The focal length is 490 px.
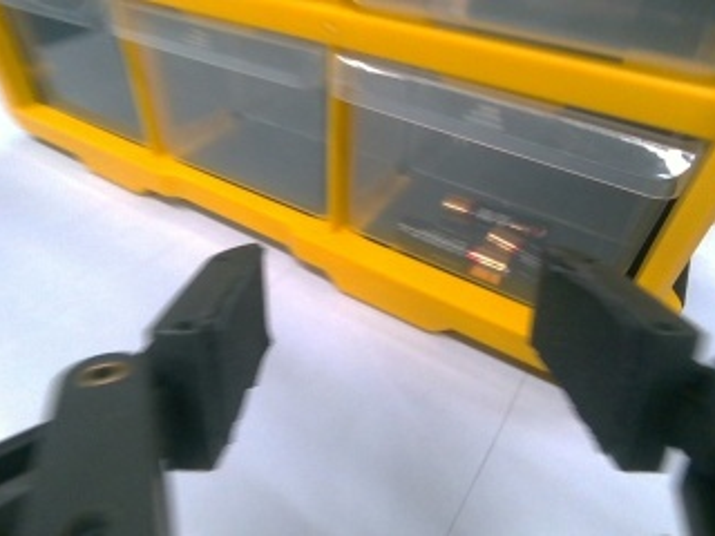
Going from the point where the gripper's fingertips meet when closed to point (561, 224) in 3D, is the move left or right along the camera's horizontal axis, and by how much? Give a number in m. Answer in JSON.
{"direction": "right", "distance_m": 0.058}

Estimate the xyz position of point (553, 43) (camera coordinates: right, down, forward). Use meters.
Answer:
(0.055, -0.063, 0.134)

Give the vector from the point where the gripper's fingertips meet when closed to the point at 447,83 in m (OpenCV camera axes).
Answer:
(0.019, -0.065, 0.041)

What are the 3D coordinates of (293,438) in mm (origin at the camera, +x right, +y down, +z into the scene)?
(-23, 62, 175)

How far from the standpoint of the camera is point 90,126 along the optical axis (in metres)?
0.292

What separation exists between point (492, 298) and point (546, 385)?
41mm

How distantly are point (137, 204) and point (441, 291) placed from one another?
0.185 metres

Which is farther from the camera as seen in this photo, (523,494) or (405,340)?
(405,340)

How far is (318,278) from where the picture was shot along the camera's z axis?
9.30 inches

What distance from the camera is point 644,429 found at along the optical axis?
0.248 feet

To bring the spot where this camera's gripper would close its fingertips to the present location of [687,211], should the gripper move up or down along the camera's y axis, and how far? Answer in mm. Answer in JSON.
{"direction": "up", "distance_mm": 22}

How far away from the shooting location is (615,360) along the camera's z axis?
0.078m

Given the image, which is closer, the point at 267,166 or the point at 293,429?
the point at 293,429

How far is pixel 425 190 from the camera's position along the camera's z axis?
185 millimetres

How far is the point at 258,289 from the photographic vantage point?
3.70 inches

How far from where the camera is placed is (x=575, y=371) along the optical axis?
0.294ft

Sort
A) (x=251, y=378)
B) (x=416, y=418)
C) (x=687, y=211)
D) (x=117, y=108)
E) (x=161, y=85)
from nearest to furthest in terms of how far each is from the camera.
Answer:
(x=251, y=378) < (x=687, y=211) < (x=416, y=418) < (x=161, y=85) < (x=117, y=108)

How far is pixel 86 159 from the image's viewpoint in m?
0.294

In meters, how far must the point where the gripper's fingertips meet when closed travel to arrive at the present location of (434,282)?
0.091

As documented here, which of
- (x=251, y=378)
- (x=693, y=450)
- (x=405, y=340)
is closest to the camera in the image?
(x=693, y=450)

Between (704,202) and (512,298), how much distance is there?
0.077 m

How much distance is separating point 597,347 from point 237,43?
6.54 inches

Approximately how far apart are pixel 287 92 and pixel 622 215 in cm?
12.9

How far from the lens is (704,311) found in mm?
228

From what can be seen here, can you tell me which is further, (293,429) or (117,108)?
(117,108)

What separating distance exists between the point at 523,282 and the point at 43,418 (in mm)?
185

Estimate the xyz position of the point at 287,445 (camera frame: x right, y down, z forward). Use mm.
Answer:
(-25, 63, 173)
